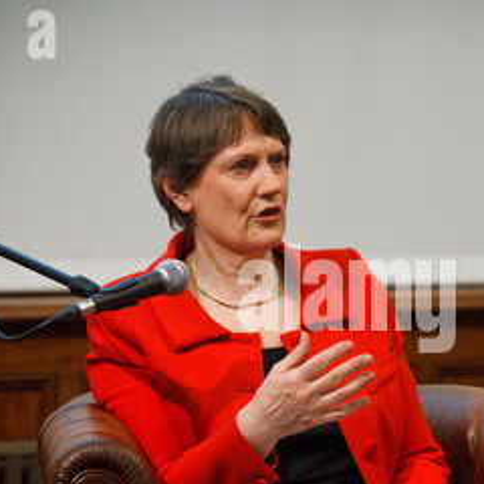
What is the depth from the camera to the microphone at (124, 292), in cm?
438.3
